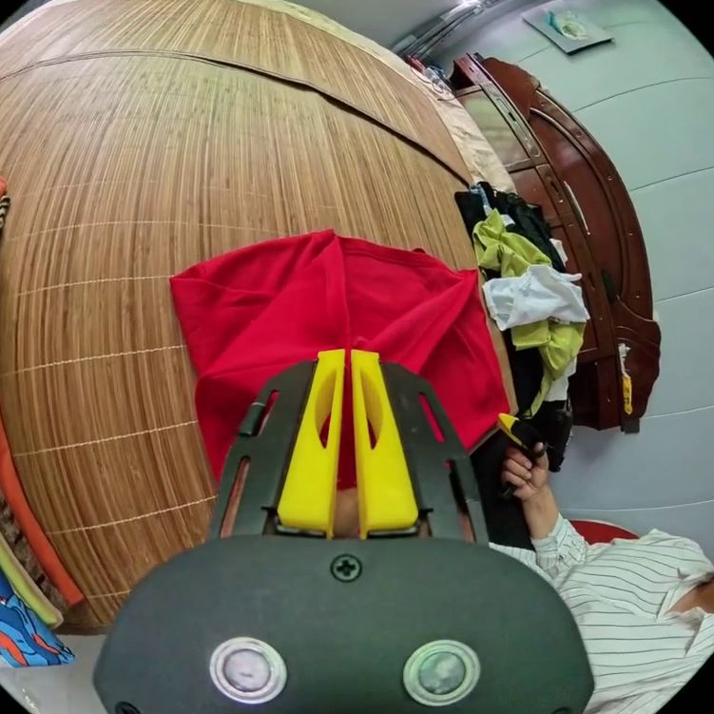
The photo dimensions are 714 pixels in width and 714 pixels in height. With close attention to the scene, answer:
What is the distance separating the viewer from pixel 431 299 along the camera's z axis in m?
0.622

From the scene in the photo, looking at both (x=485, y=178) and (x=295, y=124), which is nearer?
(x=295, y=124)

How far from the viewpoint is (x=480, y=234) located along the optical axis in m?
0.939

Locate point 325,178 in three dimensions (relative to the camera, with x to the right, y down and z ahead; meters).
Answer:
(-0.064, -0.383, 0.499)

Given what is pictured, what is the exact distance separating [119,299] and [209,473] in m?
0.243

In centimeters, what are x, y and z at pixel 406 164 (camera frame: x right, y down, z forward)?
(16.9, -63.6, 74.7)

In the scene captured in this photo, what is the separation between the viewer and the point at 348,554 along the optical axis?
0.164ft

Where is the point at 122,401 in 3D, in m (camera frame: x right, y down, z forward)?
(-0.267, 0.051, 0.231)

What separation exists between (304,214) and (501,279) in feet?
2.573

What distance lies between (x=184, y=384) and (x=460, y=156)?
5.433 ft

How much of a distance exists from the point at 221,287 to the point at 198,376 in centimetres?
12.2

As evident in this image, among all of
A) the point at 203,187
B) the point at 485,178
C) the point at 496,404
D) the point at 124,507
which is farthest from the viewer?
the point at 485,178

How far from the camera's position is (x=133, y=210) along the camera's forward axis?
0.257m

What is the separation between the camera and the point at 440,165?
935 millimetres

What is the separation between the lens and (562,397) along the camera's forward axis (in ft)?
3.655

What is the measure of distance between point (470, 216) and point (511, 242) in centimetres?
20.7

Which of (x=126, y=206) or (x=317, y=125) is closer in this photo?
(x=126, y=206)

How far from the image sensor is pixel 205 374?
0.276 meters

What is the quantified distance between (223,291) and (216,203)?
0.514 ft

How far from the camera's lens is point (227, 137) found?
1.193 feet

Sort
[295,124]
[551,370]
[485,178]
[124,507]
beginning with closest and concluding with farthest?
[124,507] → [295,124] → [551,370] → [485,178]

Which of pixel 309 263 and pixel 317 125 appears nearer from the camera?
pixel 309 263

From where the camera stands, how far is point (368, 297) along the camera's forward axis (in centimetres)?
49.6
